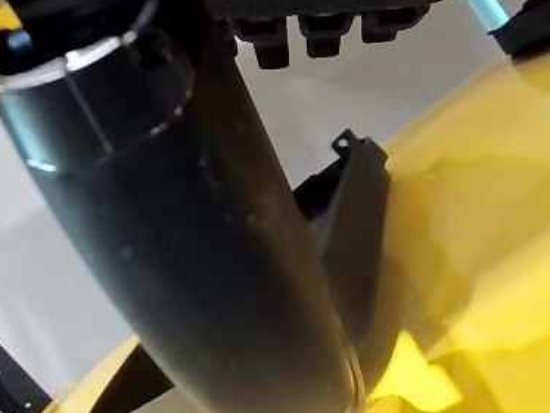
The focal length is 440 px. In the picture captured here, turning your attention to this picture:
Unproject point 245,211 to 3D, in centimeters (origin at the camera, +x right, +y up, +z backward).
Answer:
(-0.5, -0.1, -7.4)

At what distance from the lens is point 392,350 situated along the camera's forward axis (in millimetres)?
147

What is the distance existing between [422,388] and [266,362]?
5.7cm

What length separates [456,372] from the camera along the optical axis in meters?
0.12

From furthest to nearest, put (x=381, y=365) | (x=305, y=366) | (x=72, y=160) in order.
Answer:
(x=381, y=365) > (x=305, y=366) > (x=72, y=160)

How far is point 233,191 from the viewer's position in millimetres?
72

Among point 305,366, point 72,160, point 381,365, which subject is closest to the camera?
point 72,160

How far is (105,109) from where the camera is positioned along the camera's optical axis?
0.06 metres

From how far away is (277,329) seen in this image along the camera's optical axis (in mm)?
87

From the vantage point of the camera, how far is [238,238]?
7.5cm

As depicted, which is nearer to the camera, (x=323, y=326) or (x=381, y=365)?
(x=323, y=326)

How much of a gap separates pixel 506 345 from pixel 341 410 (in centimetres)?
4.7

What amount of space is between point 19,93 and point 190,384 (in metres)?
0.06

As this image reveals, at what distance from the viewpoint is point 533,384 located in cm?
10.0

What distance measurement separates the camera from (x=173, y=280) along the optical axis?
76 mm

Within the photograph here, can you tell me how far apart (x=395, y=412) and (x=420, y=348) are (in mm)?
21

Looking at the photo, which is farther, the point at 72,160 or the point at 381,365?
the point at 381,365

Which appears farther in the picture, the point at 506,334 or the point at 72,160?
the point at 506,334

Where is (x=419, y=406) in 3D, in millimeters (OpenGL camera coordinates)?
(37, -51, -119)

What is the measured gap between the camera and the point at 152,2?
0.189ft

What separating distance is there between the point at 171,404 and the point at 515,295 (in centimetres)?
10.4

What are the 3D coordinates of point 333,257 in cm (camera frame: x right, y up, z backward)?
(2.1, -1.7, -15.6)
